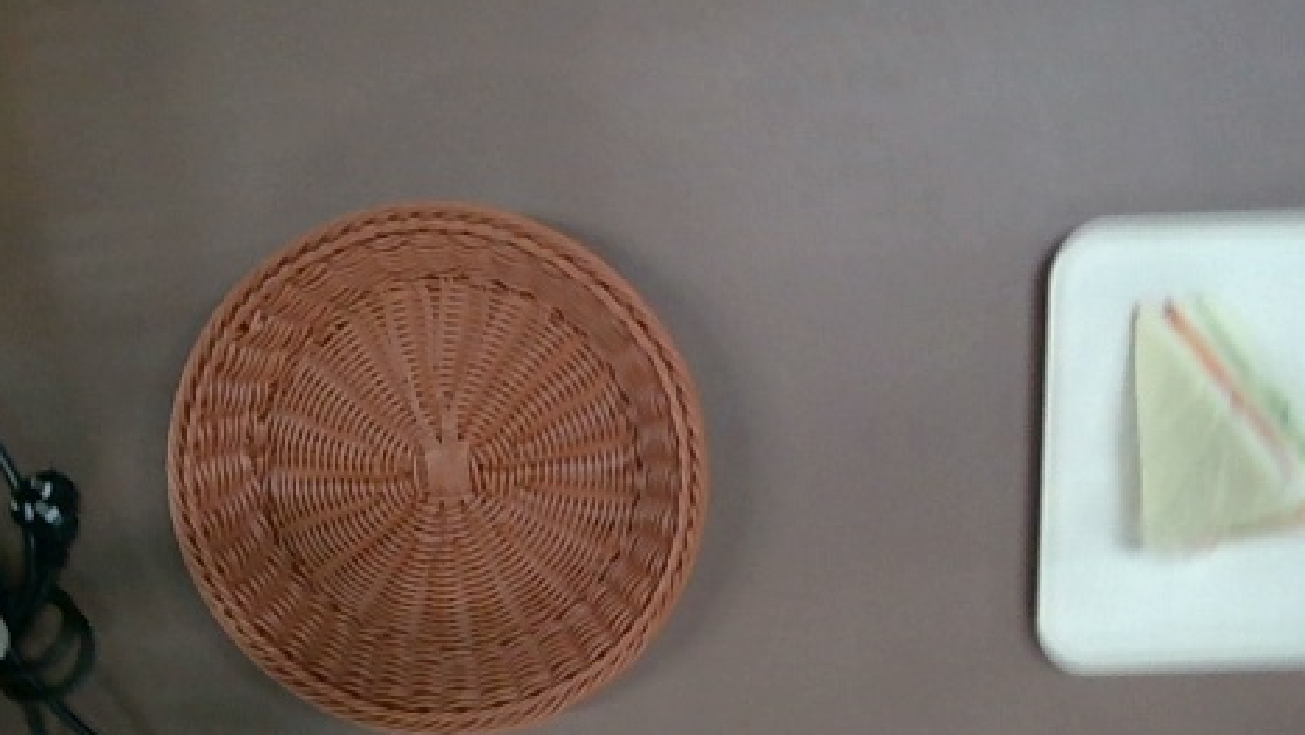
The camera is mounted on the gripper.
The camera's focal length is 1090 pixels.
**Does the reddish-brown wicker basket located at (x=437, y=448) have a width above 20 cm?**
Yes

**in the frame, does the sandwich located at (x=1225, y=462) sit left or right of the reddish-brown wicker basket located at (x=437, y=448)?**
Right

